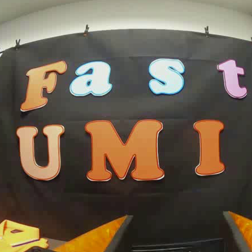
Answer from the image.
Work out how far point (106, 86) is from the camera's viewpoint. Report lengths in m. 0.959
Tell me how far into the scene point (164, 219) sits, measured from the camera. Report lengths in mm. 766
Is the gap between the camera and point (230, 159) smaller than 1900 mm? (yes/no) yes
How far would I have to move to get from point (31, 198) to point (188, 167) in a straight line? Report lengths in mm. 885
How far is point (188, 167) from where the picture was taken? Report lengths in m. 0.816
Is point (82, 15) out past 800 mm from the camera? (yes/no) yes
